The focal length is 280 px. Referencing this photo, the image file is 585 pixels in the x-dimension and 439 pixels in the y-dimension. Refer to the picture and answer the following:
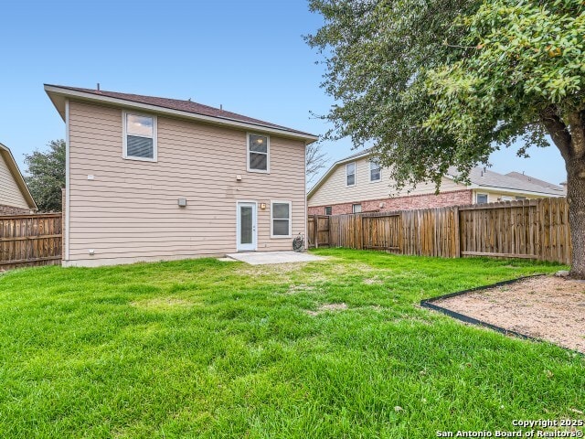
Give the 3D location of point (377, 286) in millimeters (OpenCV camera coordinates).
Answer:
(1440, 1144, 4781)

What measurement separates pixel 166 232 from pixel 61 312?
5.52m

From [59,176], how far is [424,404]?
2510cm

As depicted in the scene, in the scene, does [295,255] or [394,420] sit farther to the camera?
[295,255]

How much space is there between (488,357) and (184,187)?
8.85 meters

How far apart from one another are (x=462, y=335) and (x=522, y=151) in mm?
7670

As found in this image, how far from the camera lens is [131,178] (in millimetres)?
8383

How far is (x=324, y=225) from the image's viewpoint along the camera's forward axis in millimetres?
14188

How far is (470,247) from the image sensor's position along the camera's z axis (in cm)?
866

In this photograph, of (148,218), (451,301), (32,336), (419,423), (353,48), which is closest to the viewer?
(419,423)

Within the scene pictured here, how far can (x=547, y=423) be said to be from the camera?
5.03 ft

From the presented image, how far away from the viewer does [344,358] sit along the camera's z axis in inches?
87.7

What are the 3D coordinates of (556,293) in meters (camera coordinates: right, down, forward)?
(3.96, 1.11, 4.21)

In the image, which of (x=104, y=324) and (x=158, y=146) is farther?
(x=158, y=146)

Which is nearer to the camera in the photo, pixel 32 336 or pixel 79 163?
pixel 32 336

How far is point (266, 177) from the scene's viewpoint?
10508 mm

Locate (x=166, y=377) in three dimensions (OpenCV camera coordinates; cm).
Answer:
(-92, 116, 206)

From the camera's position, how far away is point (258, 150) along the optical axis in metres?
10.5

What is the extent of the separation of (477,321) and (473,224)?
663 centimetres

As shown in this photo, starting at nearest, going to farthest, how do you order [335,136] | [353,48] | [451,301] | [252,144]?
[451,301], [353,48], [335,136], [252,144]

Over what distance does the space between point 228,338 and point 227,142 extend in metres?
8.39

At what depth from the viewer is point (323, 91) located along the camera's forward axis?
7633 mm

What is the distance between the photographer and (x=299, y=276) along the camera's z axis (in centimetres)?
596
